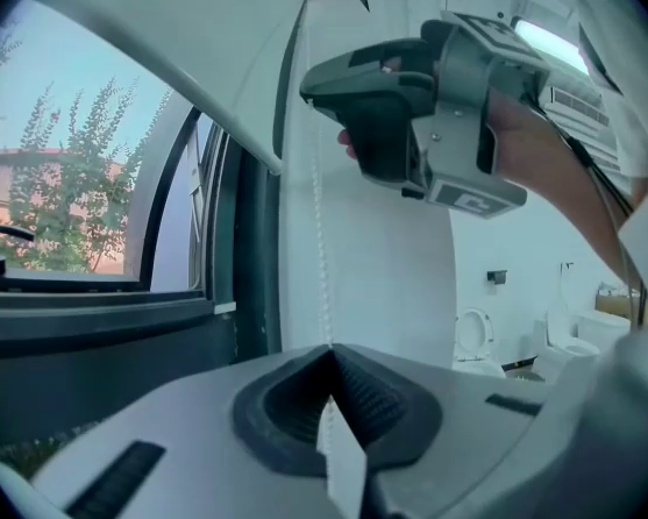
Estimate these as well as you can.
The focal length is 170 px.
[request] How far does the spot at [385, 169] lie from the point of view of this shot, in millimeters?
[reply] Estimated at 134 millimeters.
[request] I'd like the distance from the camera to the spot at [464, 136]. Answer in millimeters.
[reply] The depth is 74 millimeters.
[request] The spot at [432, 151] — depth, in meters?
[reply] It's roughly 0.082 meters from the lens.
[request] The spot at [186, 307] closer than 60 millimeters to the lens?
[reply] no
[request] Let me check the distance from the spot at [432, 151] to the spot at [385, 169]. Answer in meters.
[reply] roughly 0.054 meters
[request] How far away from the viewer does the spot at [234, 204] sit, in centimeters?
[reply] Somewhere near 21.0 centimeters.
